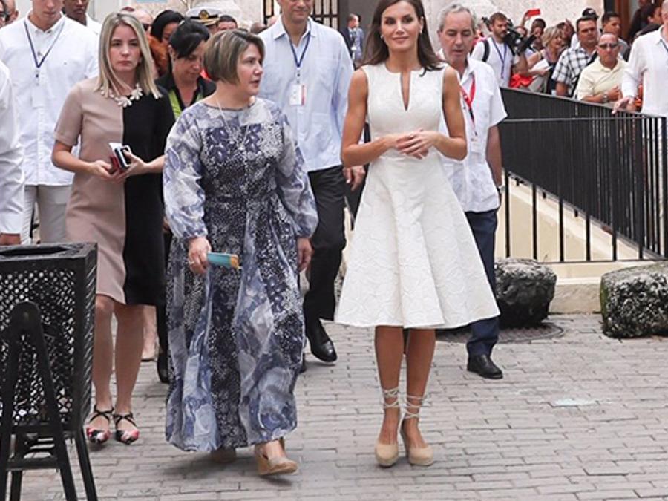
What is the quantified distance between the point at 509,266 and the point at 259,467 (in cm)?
377

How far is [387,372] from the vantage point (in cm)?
755

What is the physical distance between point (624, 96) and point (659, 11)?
5886 mm

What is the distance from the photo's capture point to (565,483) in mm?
7168

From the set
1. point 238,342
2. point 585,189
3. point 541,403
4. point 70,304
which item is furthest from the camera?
point 585,189

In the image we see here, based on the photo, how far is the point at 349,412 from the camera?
8687 mm

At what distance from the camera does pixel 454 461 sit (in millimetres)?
7639

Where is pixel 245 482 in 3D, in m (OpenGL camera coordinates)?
(-0.37, -0.96, -7.35)

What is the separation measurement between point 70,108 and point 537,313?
383 cm

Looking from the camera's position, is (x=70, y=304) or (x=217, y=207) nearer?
(x=70, y=304)

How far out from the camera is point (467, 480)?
7.30 m

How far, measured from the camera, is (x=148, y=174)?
8168 mm

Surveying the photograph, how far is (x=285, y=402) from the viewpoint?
7374mm

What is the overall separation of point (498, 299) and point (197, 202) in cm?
382

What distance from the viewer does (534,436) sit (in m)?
8.04

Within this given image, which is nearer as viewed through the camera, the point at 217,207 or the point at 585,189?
the point at 217,207

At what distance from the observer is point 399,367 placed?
7556 mm

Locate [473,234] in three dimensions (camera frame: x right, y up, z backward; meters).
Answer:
(0.74, 0.09, -9.41)

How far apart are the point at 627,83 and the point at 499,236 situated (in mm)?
2635

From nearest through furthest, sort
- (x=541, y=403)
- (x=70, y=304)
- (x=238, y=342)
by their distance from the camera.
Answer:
(x=70, y=304), (x=238, y=342), (x=541, y=403)

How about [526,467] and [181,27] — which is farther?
[181,27]

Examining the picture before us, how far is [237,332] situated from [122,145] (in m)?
1.23

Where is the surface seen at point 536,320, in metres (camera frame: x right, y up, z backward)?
(1.24, -0.43, -10.88)
